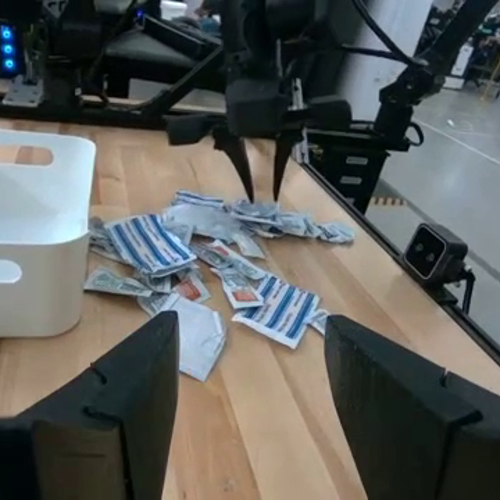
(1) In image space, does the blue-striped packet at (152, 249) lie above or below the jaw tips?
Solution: Above
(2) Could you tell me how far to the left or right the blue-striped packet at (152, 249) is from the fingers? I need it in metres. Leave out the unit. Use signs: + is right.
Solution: -0.070
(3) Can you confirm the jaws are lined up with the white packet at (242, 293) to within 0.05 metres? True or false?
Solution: False
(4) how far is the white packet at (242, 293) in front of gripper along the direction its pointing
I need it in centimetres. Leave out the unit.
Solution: 26.4
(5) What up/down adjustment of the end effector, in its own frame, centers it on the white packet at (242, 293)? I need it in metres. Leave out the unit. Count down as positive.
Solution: 0.112
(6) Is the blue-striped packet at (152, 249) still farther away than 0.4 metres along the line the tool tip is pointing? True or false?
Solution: False
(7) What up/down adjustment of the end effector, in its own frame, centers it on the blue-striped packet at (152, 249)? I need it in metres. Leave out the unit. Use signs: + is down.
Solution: 0.081
